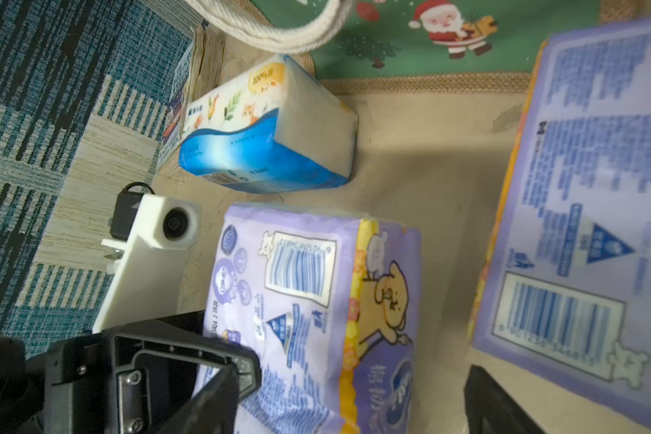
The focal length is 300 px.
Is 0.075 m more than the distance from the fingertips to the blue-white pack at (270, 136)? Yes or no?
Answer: No
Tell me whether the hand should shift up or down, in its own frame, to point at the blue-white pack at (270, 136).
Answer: Up
